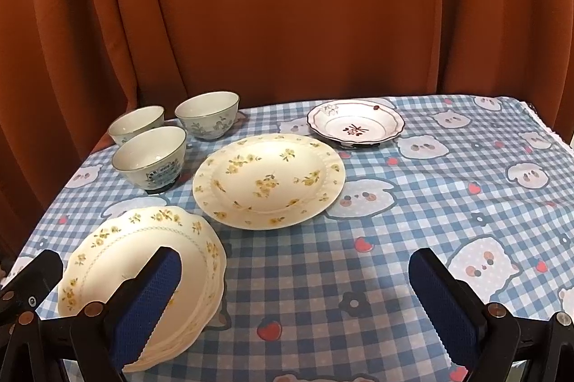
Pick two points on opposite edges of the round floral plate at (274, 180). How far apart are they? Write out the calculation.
Actual size ≈ 19.9 cm
Edges: (194, 194), (344, 169)
Size in pixels = √((344 - 194)² + (194 - 169)²) = 152 px
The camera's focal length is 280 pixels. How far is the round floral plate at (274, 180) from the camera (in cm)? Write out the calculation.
Depth = focal length · actual size / size in pixels = 280 · 19.9 / 152 = 36.7 cm
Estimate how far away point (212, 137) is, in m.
0.50
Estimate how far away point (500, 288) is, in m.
0.23
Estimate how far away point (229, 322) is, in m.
0.23
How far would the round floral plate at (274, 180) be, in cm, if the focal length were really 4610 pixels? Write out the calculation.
Depth = focal length · actual size / size in pixels = 4610 · 19.9 / 152 = 603.5 cm
